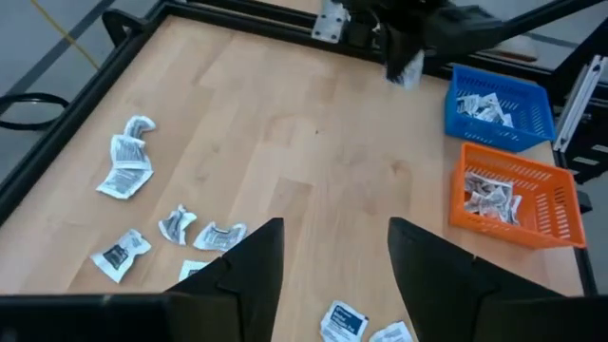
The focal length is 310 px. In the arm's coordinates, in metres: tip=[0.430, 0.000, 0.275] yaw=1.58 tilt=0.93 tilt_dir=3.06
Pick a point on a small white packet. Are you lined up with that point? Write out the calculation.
Small white packet: at (112, 260)
Going straight down, the gripper lands at: (287, 324)
Offset right in the image ≈ -0.203 m
Offset up in the image ≈ 0.063 m
Image right, in the arm's axes = (cos(yaw), sin(yaw)) = (cos(1.58), sin(1.58)) = (-0.009, 1.000)
Image up, in the arm's axes = (-sin(yaw), cos(yaw)) = (-1.000, -0.009)
Move = offset right × image right + offset up × image up = -0.203 × (-0.009, 1.000) + 0.063 × (-1.000, -0.009) = (-0.061, -0.204) m
Target = tip + move = (0.430, 0.000) + (-0.061, -0.204) = (0.369, -0.204) m
Distance to move = √((-0.061)² + (-0.204)²) = 0.213 m
Lined up (within 0.02 m)? 0.213 ≥ 0.02, so no
